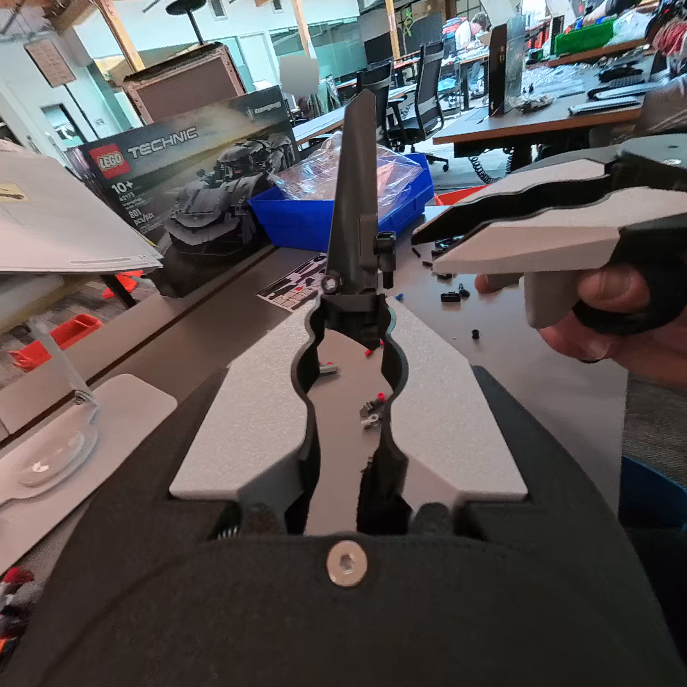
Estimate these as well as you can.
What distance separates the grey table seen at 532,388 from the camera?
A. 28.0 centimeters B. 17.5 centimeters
A.
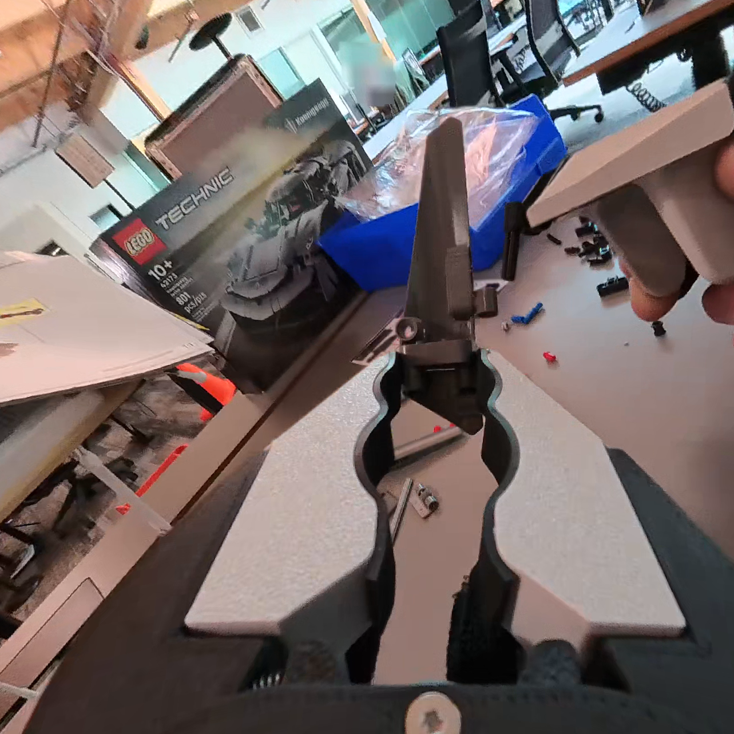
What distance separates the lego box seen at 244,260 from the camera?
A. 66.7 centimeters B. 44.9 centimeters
A.
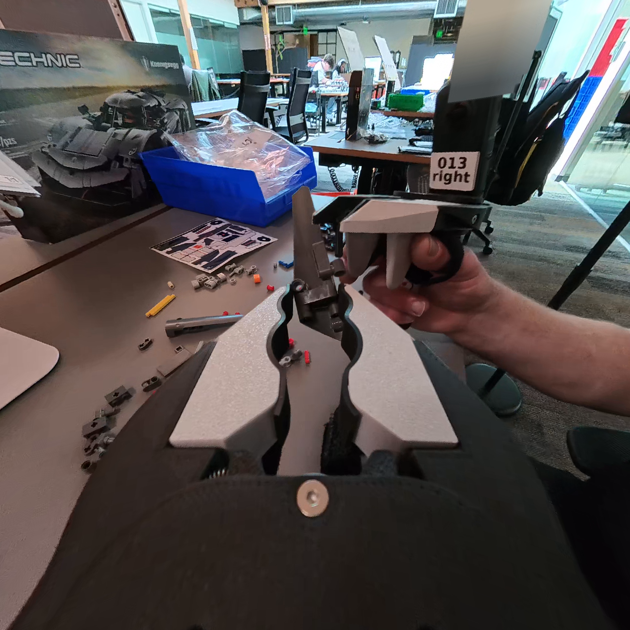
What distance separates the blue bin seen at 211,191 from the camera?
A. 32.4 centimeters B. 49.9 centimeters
B.
